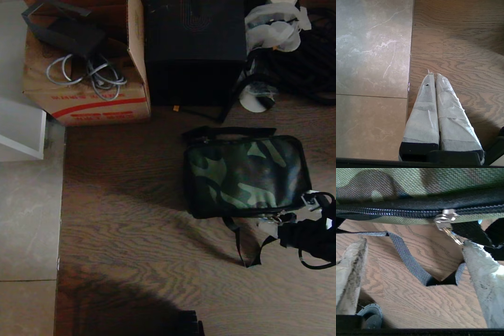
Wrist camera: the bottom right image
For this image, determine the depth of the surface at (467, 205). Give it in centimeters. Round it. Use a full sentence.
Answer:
From the viewpoint of this photo, the surface at (467, 205) is 8 cm away.
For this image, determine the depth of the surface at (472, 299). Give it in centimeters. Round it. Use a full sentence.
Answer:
From the viewpoint of this photo, the surface at (472, 299) is 28 cm away.
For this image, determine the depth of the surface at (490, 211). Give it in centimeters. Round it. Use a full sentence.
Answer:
From the viewpoint of this photo, the surface at (490, 211) is 8 cm away.
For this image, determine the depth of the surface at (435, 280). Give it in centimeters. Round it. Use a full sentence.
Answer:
From the viewpoint of this photo, the surface at (435, 280) is 29 cm away.
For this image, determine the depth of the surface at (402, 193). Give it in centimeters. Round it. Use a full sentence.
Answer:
From the viewpoint of this photo, the surface at (402, 193) is 9 cm away.
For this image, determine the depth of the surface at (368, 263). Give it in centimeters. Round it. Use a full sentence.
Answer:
From the viewpoint of this photo, the surface at (368, 263) is 37 cm away.
